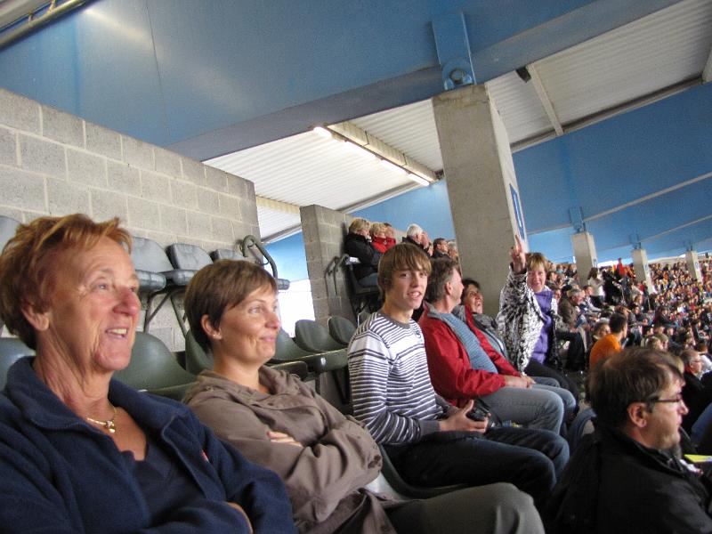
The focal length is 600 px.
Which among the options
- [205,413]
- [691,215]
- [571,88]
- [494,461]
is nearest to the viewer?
[205,413]

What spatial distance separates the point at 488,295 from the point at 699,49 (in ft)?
24.1

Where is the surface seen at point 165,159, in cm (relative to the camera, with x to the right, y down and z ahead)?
(-131, -74, 414)

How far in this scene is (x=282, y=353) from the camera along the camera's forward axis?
3711 millimetres

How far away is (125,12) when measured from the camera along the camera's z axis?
6.57 metres

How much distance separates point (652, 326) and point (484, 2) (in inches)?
367

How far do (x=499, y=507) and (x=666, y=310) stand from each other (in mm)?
19033

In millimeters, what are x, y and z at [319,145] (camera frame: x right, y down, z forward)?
(-655, -2154, 10703)

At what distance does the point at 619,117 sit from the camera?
38.6 feet

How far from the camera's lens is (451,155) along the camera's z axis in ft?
17.7

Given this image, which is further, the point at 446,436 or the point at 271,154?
the point at 271,154

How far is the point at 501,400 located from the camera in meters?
2.46

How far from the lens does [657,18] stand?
814cm

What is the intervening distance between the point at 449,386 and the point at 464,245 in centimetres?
308

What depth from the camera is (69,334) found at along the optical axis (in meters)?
1.03

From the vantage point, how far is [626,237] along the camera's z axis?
17.1 m

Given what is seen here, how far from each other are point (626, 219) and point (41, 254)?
16070mm

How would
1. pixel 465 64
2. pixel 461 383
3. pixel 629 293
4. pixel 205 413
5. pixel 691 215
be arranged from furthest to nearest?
pixel 691 215 → pixel 629 293 → pixel 465 64 → pixel 461 383 → pixel 205 413

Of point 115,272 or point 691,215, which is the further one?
point 691,215

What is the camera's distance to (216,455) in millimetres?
1128

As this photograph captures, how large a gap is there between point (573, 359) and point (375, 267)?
6.38ft

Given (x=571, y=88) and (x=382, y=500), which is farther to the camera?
(x=571, y=88)

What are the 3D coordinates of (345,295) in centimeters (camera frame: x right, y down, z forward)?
(-10, 28, 578)
